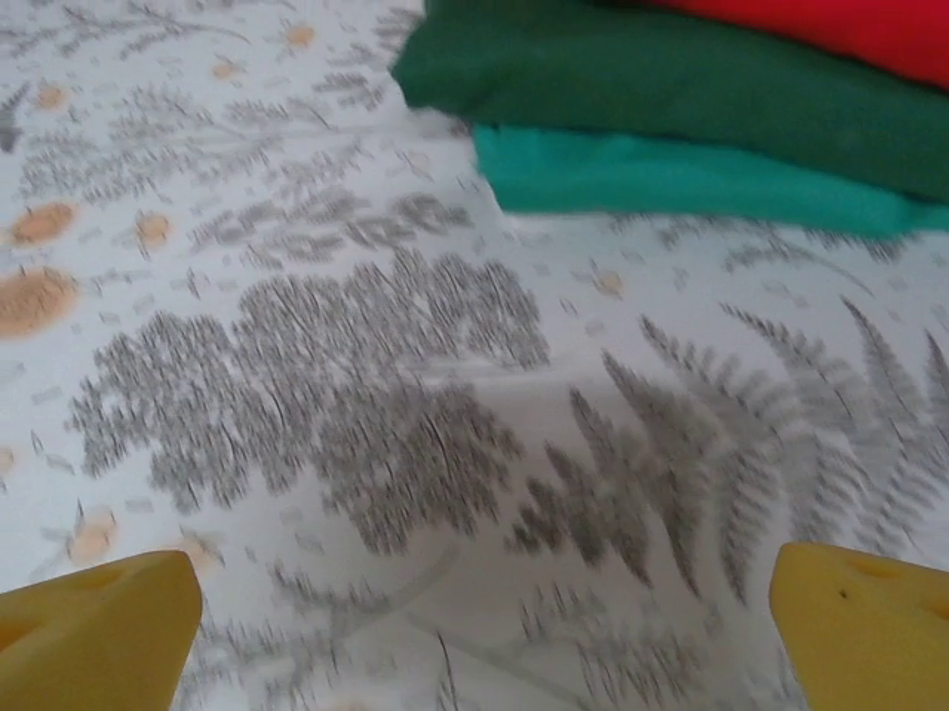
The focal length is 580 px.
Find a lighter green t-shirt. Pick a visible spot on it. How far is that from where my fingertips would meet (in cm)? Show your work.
Where the fingertips would meet: at (486, 575), depth ≈ 9.3 cm
Lighter green t-shirt: at (697, 178), depth ≈ 19.0 cm
Ahead = object depth - fingertip depth = 19.0 - 9.3 = 9.7 cm
Right of the fingertips ≈ 7.1 cm
Down from the fingertips ≈ -9.4 cm
Straight-line distance = sqrt(ahead^2 + right^2 + down^2) = sqrt(9.7^2 + 7.1^2 + (-9.4)^2) = 15.3 cm
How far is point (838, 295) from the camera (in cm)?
20.3
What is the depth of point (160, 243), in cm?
21.9
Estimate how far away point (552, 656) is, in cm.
14.8
